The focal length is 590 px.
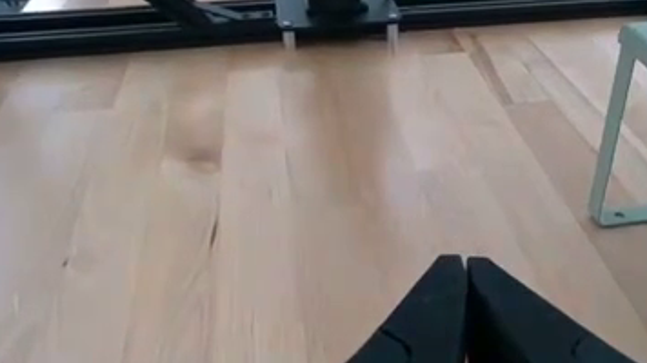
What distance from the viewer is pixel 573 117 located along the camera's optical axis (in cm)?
48.0

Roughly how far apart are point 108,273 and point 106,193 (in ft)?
0.27

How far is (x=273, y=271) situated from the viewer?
0.37m

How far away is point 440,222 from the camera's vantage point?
39.0cm

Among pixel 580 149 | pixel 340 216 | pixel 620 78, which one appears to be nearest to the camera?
pixel 620 78

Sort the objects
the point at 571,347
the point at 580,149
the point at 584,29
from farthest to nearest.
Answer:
the point at 584,29
the point at 580,149
the point at 571,347

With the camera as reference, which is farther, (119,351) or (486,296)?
(119,351)

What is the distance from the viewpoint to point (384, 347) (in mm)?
70

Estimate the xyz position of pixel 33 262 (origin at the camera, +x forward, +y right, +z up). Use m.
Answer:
(0.391, -0.175, -0.050)

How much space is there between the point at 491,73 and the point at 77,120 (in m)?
0.37

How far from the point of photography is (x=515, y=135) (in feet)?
1.52

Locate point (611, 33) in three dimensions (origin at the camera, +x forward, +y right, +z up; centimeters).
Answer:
(60.5, 31.5, 16.3)

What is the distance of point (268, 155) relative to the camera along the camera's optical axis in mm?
466

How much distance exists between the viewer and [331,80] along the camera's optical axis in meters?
0.55

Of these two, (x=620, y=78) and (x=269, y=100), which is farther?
(x=269, y=100)

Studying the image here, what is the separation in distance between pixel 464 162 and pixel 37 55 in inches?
17.25

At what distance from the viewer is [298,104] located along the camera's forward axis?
1.716 feet

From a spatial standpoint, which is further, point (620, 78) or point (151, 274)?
point (151, 274)

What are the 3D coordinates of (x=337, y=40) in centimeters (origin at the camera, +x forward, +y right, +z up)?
(62.0, 1.6, 14.7)

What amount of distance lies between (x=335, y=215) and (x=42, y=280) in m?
0.18

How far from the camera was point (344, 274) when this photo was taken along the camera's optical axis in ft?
1.18

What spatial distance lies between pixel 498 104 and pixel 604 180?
0.17m

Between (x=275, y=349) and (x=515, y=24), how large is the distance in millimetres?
474
